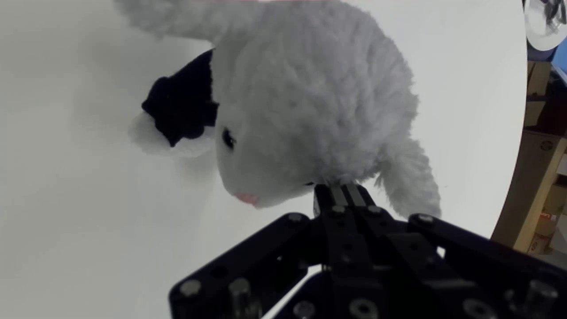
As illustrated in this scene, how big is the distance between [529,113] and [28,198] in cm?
212.1

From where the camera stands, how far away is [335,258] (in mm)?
90

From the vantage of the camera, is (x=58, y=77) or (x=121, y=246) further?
(x=121, y=246)

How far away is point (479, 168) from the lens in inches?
26.38

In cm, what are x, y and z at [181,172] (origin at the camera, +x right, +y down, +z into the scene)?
(-13.2, 1.8, 41.1)

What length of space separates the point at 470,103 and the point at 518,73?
0.145 m

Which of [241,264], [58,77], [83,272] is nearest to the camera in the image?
[241,264]

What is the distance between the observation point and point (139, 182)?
393mm

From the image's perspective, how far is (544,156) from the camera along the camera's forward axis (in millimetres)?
1498

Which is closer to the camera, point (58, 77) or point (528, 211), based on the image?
point (58, 77)

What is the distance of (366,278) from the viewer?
8.1 centimetres

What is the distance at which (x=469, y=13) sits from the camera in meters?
0.541

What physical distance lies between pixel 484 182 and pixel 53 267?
0.819 meters

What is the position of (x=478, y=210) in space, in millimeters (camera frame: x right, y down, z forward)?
(471, 122, 716)

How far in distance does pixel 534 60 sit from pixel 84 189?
125.8 cm

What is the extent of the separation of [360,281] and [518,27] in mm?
749

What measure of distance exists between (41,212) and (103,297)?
0.145m

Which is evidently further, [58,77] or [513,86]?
[513,86]

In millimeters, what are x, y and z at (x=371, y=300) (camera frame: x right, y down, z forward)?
(23, 34, 74)

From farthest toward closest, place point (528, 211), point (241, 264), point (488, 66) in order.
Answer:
point (528, 211) > point (488, 66) > point (241, 264)

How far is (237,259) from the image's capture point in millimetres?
98

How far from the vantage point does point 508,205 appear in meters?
1.561

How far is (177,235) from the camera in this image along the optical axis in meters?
0.433
